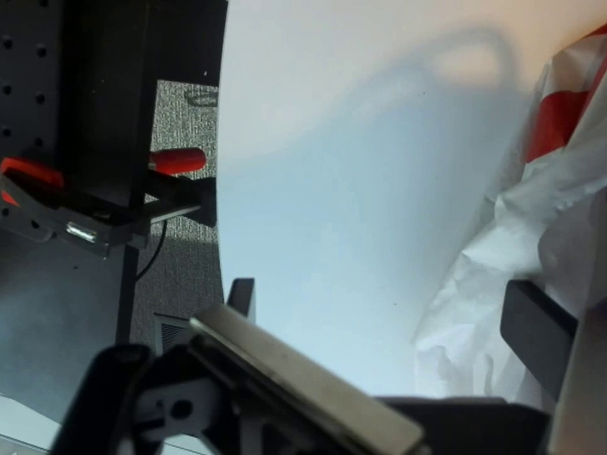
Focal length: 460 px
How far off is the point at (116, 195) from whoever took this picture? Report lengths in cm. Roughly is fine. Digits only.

27

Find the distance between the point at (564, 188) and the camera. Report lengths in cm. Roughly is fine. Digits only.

14

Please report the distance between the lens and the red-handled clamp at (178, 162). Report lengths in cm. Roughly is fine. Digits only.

39

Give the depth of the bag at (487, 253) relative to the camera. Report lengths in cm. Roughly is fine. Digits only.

16

